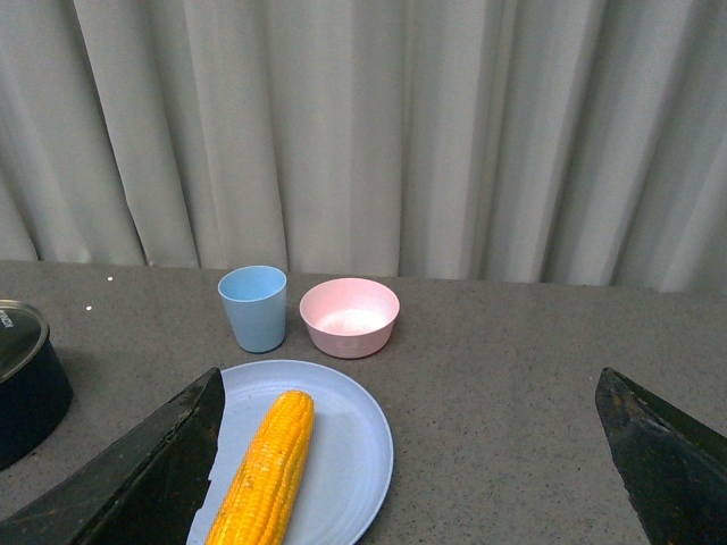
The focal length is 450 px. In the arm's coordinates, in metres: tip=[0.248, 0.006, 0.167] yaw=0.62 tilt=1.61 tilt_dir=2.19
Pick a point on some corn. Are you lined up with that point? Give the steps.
Corn: pixel (262, 470)
Going straight down, the gripper lands: below the image
Gap right in the image: about -0.089 m
Gap up in the image: about 0.156 m
Image right, in the arm's axes = (cos(yaw), sin(yaw)) = (cos(0.62), sin(0.62)) = (0.814, 0.581)
Image up, in the arm's axes = (-sin(yaw), cos(yaw)) = (-0.581, 0.814)
Move = gap right * image right + gap up * image up = -0.089 * (0.814, 0.581) + 0.156 * (-0.581, 0.814) = (-0.163, 0.075) m
New position = tip + move = (0.248, 0.006) + (-0.163, 0.075) = (0.085, 0.081) m
Distance to move = sqrt((-0.163)^2 + 0.075^2) = 0.179 m
Lined up (within 0.02 m)? 0.179 >= 0.02, so no
